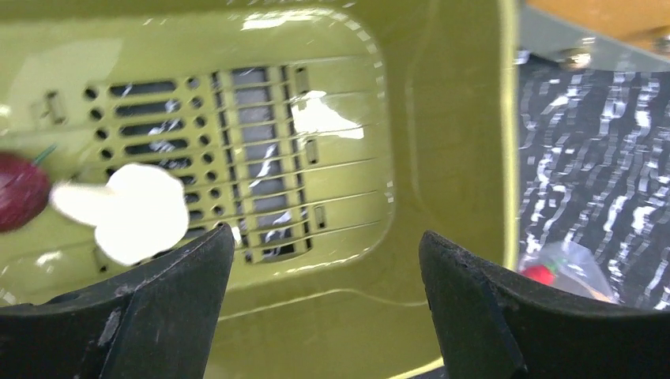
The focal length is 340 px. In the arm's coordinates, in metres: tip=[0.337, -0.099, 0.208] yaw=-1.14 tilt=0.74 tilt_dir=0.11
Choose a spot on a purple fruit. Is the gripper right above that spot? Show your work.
Purple fruit: at (24, 178)
Going straight down, the gripper lands at: (277, 180)
Error right in the image: about -0.175 m
Error up in the image: about 0.016 m
Image right, in the arm's axes = (cos(yaw), sin(yaw)) = (cos(-1.14), sin(-1.14)) = (0.418, -0.909)
Image up, in the arm's axes = (-sin(yaw), cos(yaw)) = (0.909, 0.418)
Move = error right * image right + error up * image up = -0.175 * (0.418, -0.909) + 0.016 * (0.909, 0.418) = (-0.059, 0.166) m
Target = tip + move = (0.337, -0.099) + (-0.059, 0.166) = (0.278, 0.067) m
Length of the move = sqrt((-0.059)^2 + 0.166^2) = 0.176 m
Lined up (within 0.02 m)? 0.176 >= 0.02, so no
